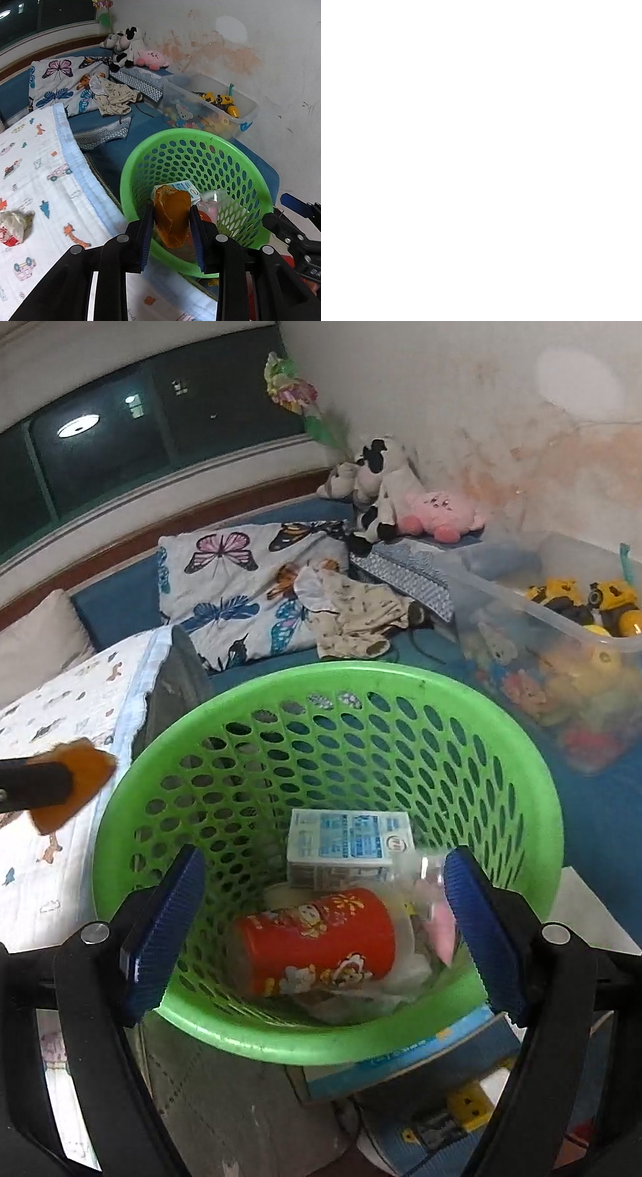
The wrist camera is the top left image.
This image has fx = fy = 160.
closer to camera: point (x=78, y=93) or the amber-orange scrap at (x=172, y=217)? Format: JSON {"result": "amber-orange scrap at (x=172, y=217)"}
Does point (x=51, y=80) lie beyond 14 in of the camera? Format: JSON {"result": true}
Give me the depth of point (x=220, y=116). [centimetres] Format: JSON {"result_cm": 56.7}
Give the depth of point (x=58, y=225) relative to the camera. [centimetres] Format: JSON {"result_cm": 16.8}
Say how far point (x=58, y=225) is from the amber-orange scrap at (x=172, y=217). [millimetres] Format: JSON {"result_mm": 169}
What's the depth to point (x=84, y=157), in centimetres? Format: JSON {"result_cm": 25.0}
